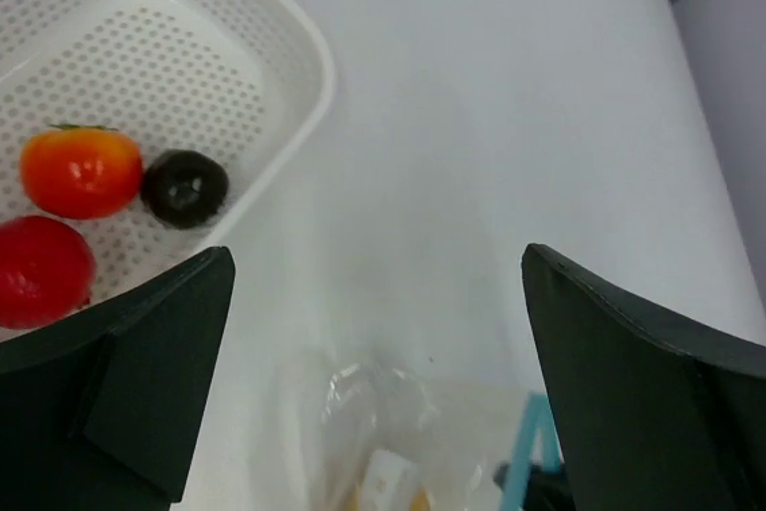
<question>Still short of the tomato at (82, 173) after the jaws advance 0.2 meters straight ahead? Return JSON.</question>
<answer>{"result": false}</answer>
<question>Left/right offset of the tomato at (82, 173) with respect to the end effector? Use m. Return JSON. Count right as positive.</question>
<answer>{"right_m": -0.200}</answer>
